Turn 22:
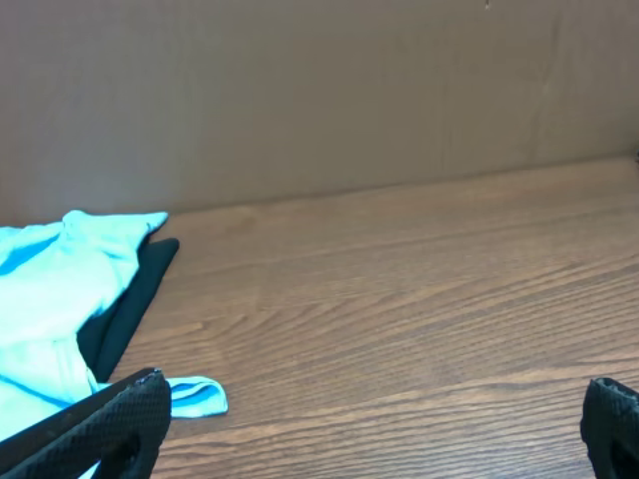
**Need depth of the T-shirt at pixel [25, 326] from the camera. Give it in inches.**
14.3

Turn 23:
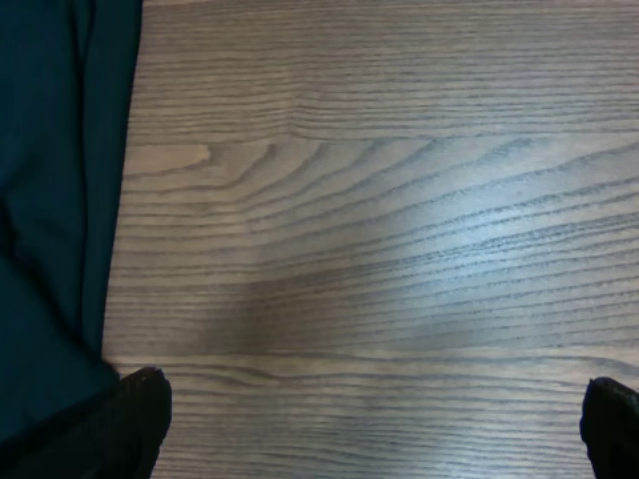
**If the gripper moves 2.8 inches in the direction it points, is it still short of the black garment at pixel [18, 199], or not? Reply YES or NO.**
YES

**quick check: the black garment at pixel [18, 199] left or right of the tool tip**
left

